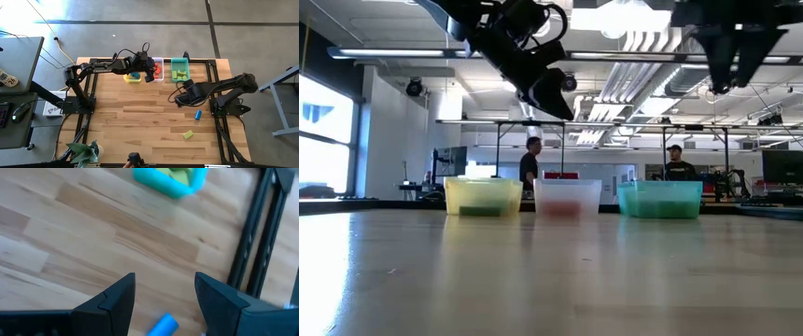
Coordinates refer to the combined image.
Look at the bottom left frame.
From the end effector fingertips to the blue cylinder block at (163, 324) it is 19.7 centimetres.
